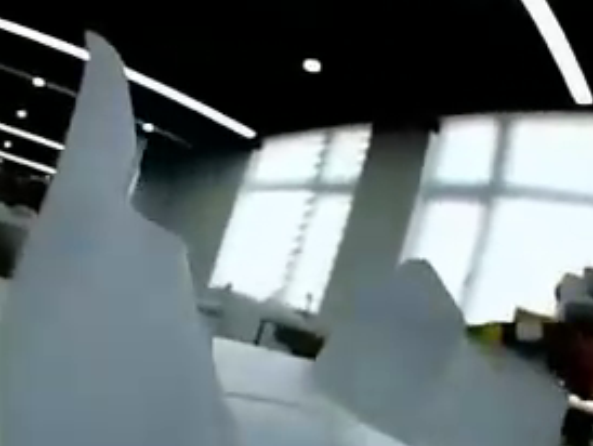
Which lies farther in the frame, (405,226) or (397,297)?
(405,226)

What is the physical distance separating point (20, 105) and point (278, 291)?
4360 millimetres

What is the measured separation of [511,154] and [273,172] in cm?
260.8

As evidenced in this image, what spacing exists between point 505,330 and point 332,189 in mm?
3631

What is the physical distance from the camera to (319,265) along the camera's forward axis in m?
3.84

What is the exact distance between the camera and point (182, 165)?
655.1 cm

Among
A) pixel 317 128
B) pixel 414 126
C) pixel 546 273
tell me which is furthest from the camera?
pixel 317 128

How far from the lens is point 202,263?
5.22 m

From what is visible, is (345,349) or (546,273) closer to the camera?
(345,349)

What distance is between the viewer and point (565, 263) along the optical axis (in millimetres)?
2387

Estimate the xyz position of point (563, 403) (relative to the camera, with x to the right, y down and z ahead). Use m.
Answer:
(0.319, 0.183, 0.433)

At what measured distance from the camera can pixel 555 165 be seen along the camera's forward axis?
265.2 cm

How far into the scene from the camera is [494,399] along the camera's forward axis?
0.46 m

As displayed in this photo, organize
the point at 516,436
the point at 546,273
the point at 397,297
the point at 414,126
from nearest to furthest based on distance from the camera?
the point at 516,436 → the point at 397,297 → the point at 546,273 → the point at 414,126

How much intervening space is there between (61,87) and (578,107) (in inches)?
202.21

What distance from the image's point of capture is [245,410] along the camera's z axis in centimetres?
47.6

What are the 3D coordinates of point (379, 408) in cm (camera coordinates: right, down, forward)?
(10.1, 20.5, 48.6)

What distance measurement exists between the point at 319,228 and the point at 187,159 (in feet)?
10.61

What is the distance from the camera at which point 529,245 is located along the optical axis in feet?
8.57

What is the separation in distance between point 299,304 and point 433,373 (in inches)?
132.93

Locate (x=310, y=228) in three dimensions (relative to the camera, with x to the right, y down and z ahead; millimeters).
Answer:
(127, 47, 4117)

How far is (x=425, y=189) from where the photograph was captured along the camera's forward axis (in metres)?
3.36

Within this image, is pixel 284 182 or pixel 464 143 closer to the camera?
pixel 464 143
